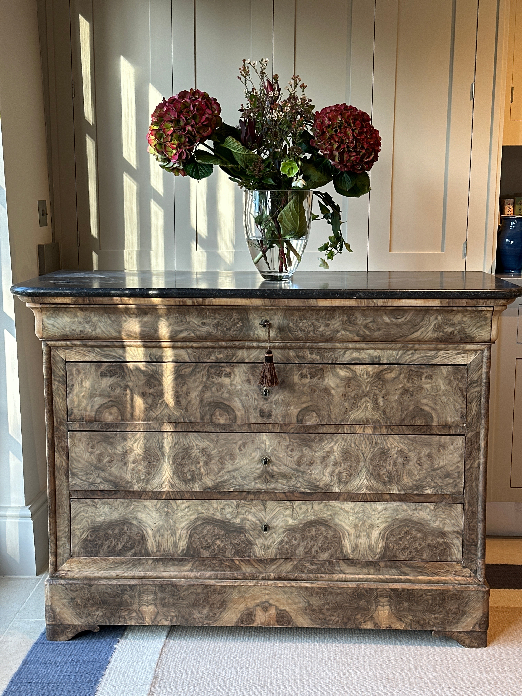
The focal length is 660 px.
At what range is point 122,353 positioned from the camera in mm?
1954

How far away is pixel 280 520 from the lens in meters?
2.00

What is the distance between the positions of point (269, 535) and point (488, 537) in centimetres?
124

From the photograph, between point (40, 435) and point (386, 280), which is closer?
point (386, 280)

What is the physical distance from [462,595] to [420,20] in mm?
2064

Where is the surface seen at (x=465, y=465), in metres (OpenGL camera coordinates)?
(0.61, -0.35, -1.96)

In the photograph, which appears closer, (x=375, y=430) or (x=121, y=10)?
(x=375, y=430)

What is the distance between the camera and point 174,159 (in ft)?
6.43

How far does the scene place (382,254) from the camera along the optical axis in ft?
8.75

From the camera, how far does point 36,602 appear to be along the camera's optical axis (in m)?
2.25

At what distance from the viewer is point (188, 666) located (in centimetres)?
192

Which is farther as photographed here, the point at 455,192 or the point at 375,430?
the point at 455,192

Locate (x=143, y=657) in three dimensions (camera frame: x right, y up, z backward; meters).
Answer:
(-0.35, -0.92, -1.96)

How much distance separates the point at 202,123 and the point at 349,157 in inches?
17.4

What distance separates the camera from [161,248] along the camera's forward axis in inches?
105

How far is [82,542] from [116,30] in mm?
1891

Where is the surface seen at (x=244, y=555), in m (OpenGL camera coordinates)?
(-0.05, -0.64, -2.02)

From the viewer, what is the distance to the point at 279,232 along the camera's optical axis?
2.03 m

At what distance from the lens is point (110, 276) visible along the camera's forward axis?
2.21 m

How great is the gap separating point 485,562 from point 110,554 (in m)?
1.17

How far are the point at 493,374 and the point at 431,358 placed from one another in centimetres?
89
